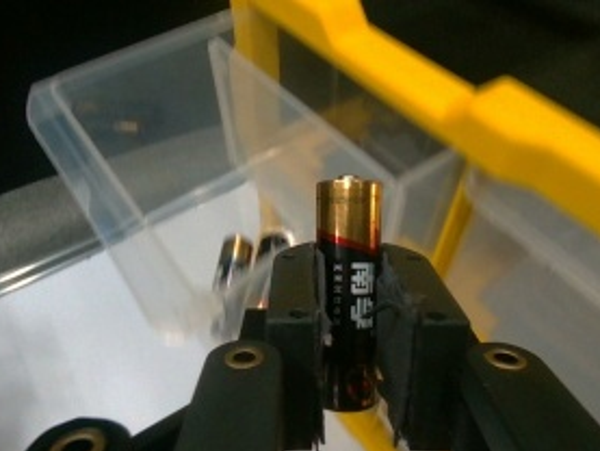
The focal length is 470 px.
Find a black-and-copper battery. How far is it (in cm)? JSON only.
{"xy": [349, 194], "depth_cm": 8.8}
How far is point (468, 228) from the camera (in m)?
0.172
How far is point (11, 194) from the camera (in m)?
1.244
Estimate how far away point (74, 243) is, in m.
1.282
